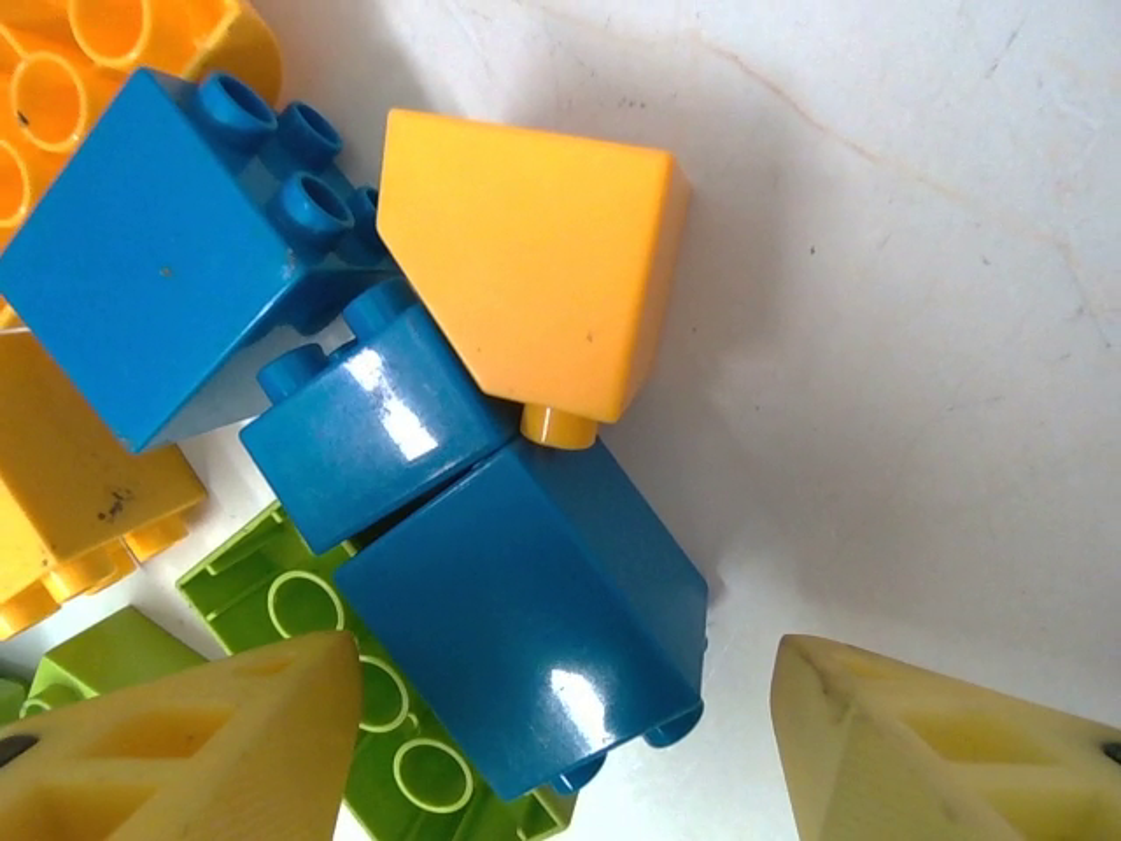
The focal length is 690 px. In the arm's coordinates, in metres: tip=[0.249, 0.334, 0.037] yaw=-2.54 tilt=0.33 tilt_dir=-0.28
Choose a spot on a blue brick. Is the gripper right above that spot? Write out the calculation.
Blue brick: at (526, 612)
Going straight down, the gripper lands at: (567, 666)
Error right in the image: about -0.003 m
Error up in the image: about 0.012 m
Image right, in the arm's axes = (cos(yaw), sin(yaw)) = (cos(-2.54), sin(-2.54)) = (-0.824, -0.566)
Image up, in the arm's axes = (-sin(yaw), cos(yaw)) = (0.566, -0.824)
Move = error right * image right + error up * image up = -0.003 * (-0.824, -0.566) + 0.012 * (0.566, -0.824) = (0.009, -0.008) m
Target = tip + move = (0.249, 0.334) + (0.009, -0.008) = (0.258, 0.326) m
Distance to move = sqrt(0.009^2 + (-0.008)^2) = 0.012 m
Lined up (within 0.02 m)? 0.012 < 0.02, so yes
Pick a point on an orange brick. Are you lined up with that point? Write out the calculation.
Orange brick: at (526, 263)
Going straight down, the gripper lands at: (567, 666)
Error right in the image: about -0.002 m
Error up in the image: about 0.054 m
Image right, in the arm's axes = (cos(yaw), sin(yaw)) = (cos(-2.54), sin(-2.54)) = (-0.824, -0.566)
Image up, in the arm's axes = (-sin(yaw), cos(yaw)) = (0.566, -0.824)
Move = error right * image right + error up * image up = -0.002 * (-0.824, -0.566) + 0.054 * (0.566, -0.824) = (0.032, -0.043) m
Target = tip + move = (0.249, 0.334) + (0.032, -0.043) = (0.281, 0.291) m
Distance to move = sqrt(0.032^2 + (-0.043)^2) = 0.054 m
Lined up (within 0.02 m)? 0.054 >= 0.02, so no
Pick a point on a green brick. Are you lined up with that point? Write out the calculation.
Green brick: at (307, 605)
Going straight down, the gripper lands at: (567, 666)
Error right in the image: about -0.042 m
Error up in the image: about 0.002 m
Image right, in the arm's axes = (cos(yaw), sin(yaw)) = (cos(-2.54), sin(-2.54)) = (-0.824, -0.566)
Image up, in the arm's axes = (-sin(yaw), cos(yaw)) = (0.566, -0.824)
Move = error right * image right + error up * image up = -0.042 * (-0.824, -0.566) + 0.002 * (0.566, -0.824) = (0.036, 0.022) m
Target = tip + move = (0.249, 0.334) + (0.036, 0.022) = (0.285, 0.356) m
Distance to move = sqrt(0.036^2 + 0.022^2) = 0.042 m
Lined up (within 0.02 m)? 0.042 >= 0.02, so no
